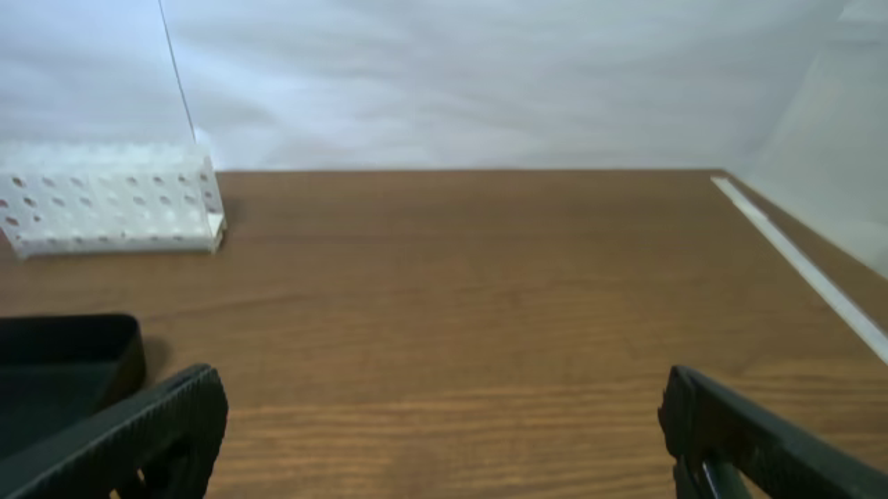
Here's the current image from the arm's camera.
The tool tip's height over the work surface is 19.6 centimeters.
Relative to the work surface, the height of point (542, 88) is 11.7 centimeters.
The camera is 27.6 centimeters above the work surface.
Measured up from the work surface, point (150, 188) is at 6.9 centimeters.
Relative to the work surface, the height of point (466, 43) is 16.8 centimeters.
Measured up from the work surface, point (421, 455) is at 0.0 centimeters.
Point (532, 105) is 9.3 centimeters above the work surface.
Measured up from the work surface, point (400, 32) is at 17.6 centimeters.
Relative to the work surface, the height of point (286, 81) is 11.7 centimeters.
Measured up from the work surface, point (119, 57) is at 14.0 centimeters.
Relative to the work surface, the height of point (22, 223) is 3.5 centimeters.
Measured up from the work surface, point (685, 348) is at 0.0 centimeters.
